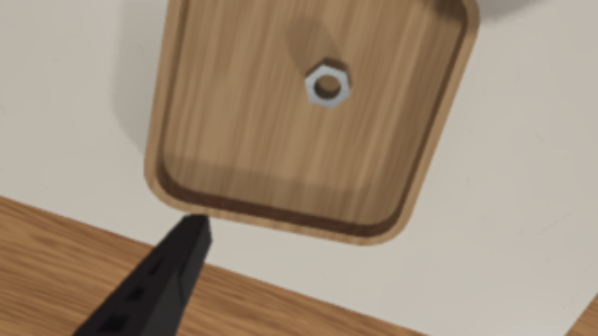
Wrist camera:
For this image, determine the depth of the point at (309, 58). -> 27.9 centimeters
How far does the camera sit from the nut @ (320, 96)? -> 28.0 centimeters
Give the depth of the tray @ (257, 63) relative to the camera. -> 28.2 centimeters
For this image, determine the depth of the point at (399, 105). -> 28.8 centimeters
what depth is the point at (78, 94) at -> 29.8 centimeters
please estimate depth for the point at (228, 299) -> 35.7 centimeters
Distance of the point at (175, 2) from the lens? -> 25.8 centimeters
